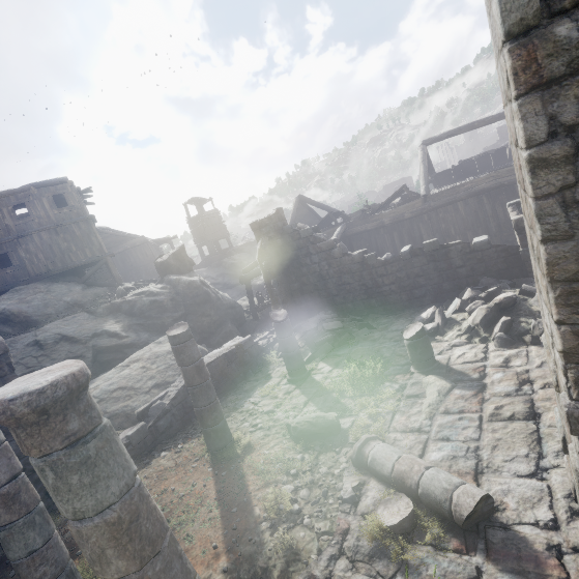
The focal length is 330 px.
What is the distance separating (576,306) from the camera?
2716 mm

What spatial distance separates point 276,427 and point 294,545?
344 centimetres

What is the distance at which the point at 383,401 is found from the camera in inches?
308

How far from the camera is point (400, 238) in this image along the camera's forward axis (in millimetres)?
18938

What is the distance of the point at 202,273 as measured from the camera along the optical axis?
37647 millimetres

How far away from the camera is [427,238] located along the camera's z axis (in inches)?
719

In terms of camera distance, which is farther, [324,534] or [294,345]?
[294,345]

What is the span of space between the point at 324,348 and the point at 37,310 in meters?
17.3

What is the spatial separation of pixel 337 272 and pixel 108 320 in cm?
1231

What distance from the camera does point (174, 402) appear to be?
959cm

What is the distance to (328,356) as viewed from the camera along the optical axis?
11.5 metres

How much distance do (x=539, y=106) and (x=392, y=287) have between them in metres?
11.6

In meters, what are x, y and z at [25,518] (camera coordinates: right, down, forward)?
(-3.58, 3.09, 4.28)

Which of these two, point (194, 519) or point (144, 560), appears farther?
point (194, 519)

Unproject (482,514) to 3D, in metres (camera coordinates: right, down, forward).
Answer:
(2.47, 2.90, 4.39)

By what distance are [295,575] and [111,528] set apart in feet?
11.5

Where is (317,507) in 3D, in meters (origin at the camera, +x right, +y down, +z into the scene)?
(0.44, 3.55, 5.42)

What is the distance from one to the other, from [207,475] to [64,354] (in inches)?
449

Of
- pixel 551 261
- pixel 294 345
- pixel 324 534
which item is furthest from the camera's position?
pixel 294 345

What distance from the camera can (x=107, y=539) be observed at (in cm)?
213

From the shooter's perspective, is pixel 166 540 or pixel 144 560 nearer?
pixel 144 560

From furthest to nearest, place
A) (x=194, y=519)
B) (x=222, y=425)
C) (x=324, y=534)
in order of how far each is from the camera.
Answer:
(x=222, y=425) > (x=194, y=519) > (x=324, y=534)

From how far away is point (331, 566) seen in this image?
14.6 ft
